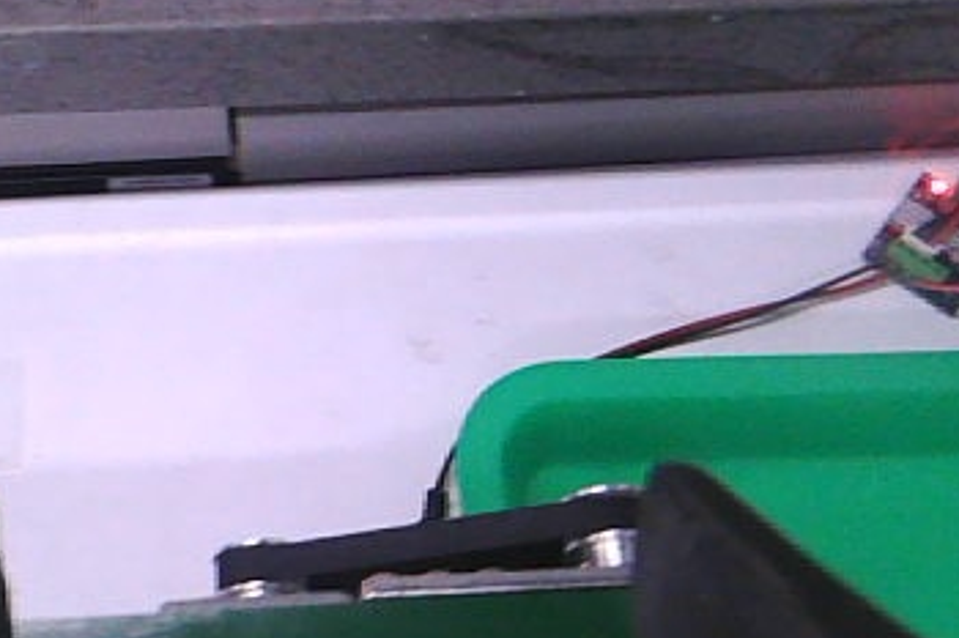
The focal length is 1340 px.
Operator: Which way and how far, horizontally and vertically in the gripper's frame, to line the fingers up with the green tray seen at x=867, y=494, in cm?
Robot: 17.1 cm to the right / 15.9 cm down.
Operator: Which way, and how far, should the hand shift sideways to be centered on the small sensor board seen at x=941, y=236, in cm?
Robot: 21.9 cm to the right.
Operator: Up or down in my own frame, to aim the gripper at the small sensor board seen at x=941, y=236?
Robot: Down.
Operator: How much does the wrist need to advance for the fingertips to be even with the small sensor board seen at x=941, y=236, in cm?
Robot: 33.8 cm.
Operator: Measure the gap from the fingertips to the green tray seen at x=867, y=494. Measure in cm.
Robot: 35.2 cm.
